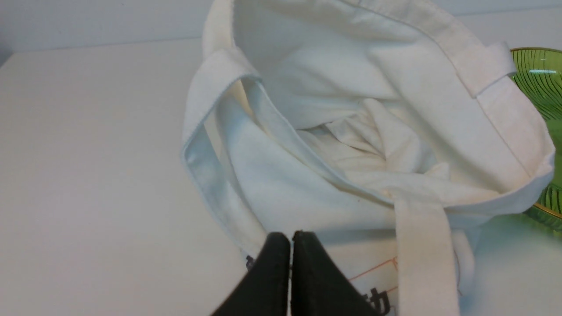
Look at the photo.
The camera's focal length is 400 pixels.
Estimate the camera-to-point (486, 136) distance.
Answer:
26.6 centimetres
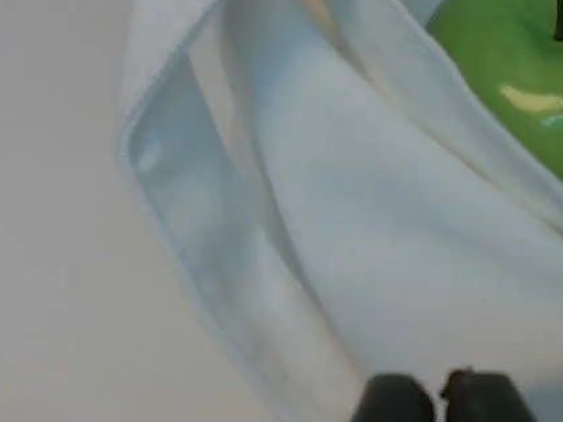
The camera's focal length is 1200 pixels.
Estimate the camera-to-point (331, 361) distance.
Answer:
22.2 centimetres
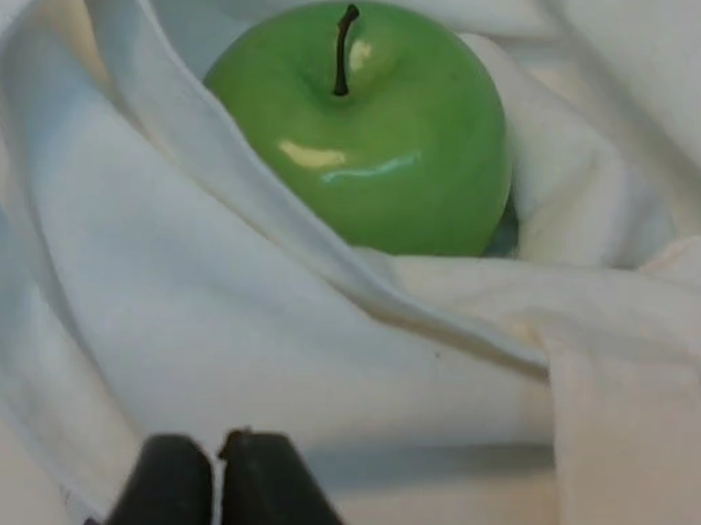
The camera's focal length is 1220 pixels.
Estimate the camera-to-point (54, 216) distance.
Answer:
21.5 centimetres
